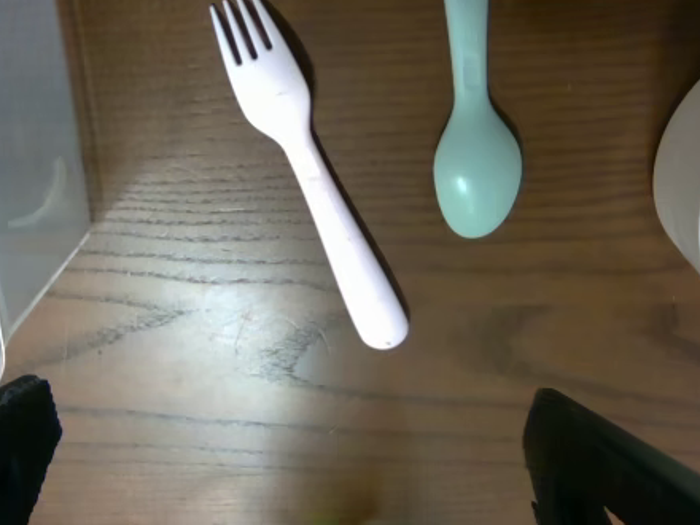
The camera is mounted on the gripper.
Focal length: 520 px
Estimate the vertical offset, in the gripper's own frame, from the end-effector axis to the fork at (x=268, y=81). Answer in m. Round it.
The gripper should go 0.04 m up.
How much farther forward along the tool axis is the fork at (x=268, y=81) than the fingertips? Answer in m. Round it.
Roughly 0.12 m ahead of the tips.
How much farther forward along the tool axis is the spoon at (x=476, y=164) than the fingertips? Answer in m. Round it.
Roughly 0.12 m ahead of the tips.
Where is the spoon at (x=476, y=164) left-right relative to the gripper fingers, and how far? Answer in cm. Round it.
7 cm right, roughly.
